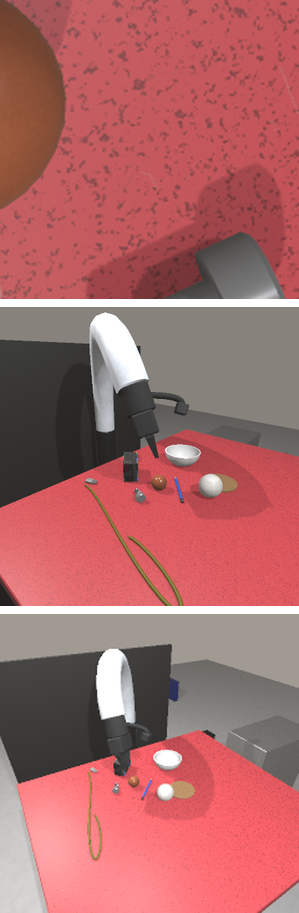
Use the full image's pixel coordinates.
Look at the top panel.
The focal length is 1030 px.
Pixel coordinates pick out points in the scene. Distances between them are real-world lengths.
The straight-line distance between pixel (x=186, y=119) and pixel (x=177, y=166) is 0.4in.
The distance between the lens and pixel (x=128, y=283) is 8.3in.
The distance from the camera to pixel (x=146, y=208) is 8.2in.
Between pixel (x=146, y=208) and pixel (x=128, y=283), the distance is 0.6in.
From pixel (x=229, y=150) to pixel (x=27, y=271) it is 1.8in.
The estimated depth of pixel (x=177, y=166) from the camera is 8.2in.
